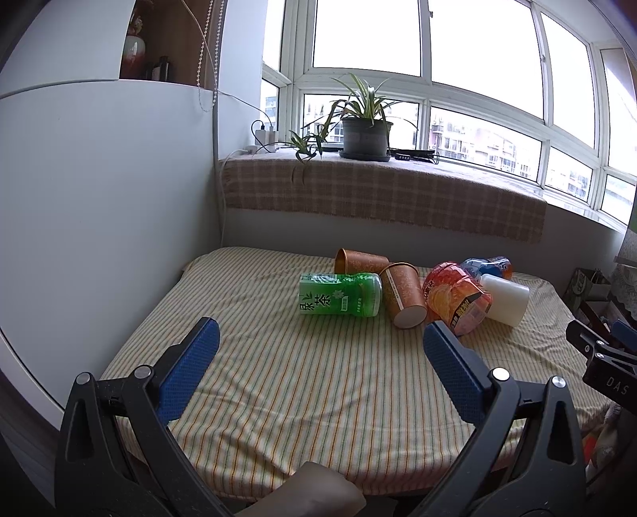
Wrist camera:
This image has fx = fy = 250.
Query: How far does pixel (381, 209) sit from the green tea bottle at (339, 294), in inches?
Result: approx. 12.2 in
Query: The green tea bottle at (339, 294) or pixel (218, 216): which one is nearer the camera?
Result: the green tea bottle at (339, 294)
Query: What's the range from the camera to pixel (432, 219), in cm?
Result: approx. 55.6 cm
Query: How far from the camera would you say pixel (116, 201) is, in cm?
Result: approx. 30.2 cm
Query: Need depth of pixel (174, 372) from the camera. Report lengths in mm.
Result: approx. 65 mm
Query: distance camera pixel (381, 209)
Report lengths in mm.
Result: approx. 569 mm
